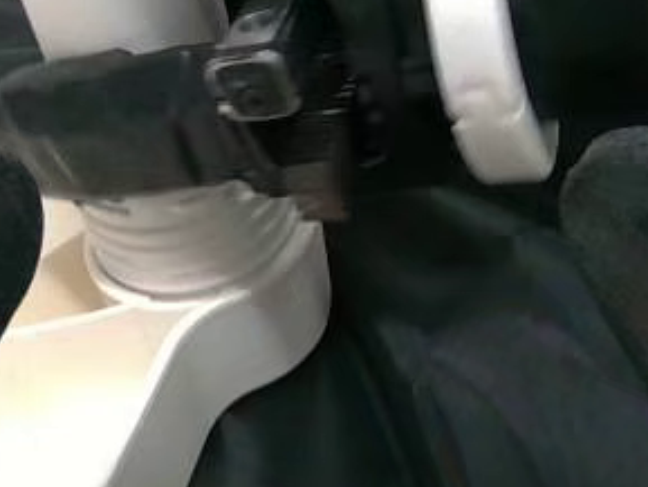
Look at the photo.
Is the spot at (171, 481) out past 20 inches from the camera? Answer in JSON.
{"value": false}

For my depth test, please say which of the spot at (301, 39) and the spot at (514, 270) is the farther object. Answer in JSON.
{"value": "spot at (514, 270)"}

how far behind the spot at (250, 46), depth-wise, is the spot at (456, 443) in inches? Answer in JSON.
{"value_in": 2.7}

